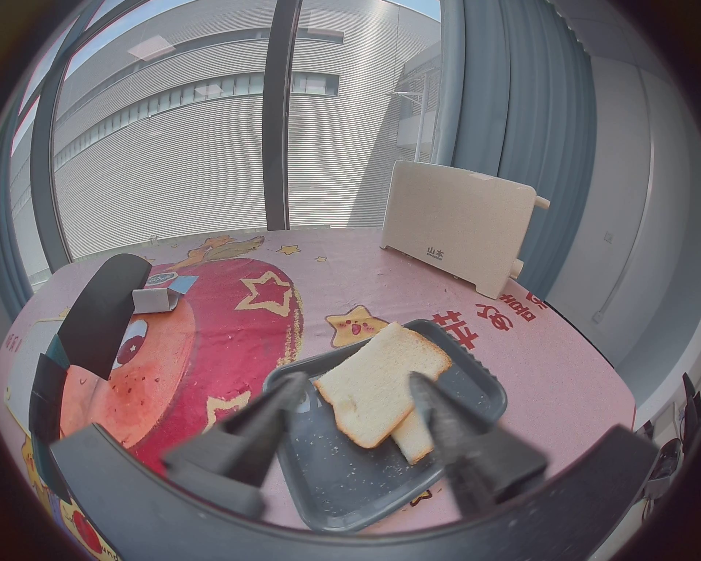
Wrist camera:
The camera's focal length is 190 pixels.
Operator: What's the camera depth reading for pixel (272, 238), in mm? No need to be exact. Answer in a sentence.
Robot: The estimated depth of pixel (272, 238) from the camera is 374 mm.
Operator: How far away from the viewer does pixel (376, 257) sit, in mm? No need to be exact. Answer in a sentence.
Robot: By my estimate, pixel (376, 257) is 324 mm from the camera.
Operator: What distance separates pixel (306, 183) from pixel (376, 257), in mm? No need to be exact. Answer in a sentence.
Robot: The 3D distance between pixel (306, 183) and pixel (376, 257) comes to 499 mm.
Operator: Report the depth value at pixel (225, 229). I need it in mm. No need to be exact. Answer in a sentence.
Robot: The range from the camera to pixel (225, 229) is 658 mm.
